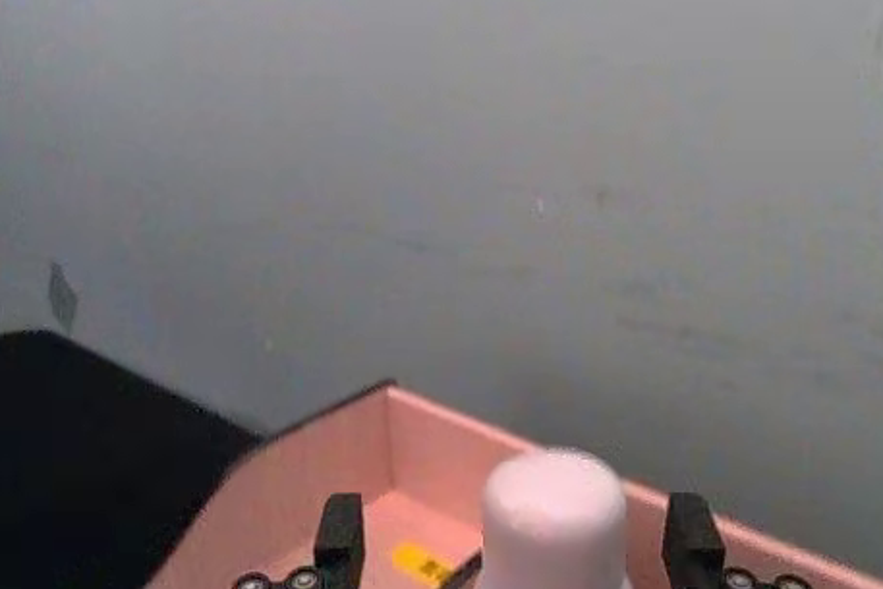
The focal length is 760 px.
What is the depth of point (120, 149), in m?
0.606
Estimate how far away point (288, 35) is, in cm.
44.4
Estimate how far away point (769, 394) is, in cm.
32.3
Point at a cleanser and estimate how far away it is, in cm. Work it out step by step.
Pixel: (547, 564)
Edges: (484, 557), (626, 567)
Apparent size = √((626 - 484)² + (567 - 557)²) = 142 px
Physical size ≈ 3.5 cm
Depth = focal length · physical size / apparent size = 760 · 3.5 / 142 = 18.7 cm
